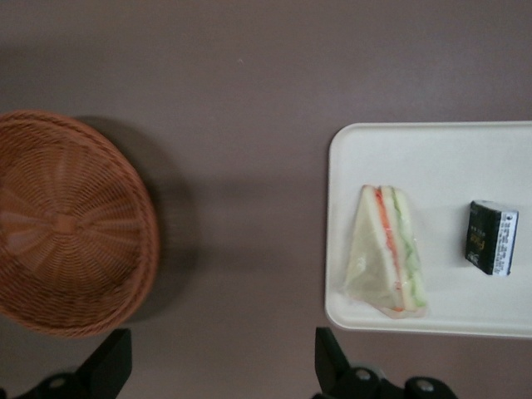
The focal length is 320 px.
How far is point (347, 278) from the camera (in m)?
0.41
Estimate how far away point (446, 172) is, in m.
0.38
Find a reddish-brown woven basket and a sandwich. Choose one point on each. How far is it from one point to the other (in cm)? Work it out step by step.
Reddish-brown woven basket: at (80, 237), depth ~ 43.5 cm
Sandwich: at (383, 278), depth ~ 33.6 cm
Gap across the image ~ 37.7 cm
Depth gap = 43.5 - 33.6 = 9.9 cm
Total distance = sqrt(gap across the image**2 + depth gap**2) = sqrt(37.7**2 + 9.9**2) = 39.0 cm
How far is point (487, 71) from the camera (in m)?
0.35
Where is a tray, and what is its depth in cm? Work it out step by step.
Location: (447, 165)
Opposite edges: (428, 123), (428, 332)
Size in the image = 332 - 123 = 209 px
Actual size ~ 26.5 cm
Depth = focal length * actual size / size in the image = 320 * 26.5 / 209 = 40.6 cm
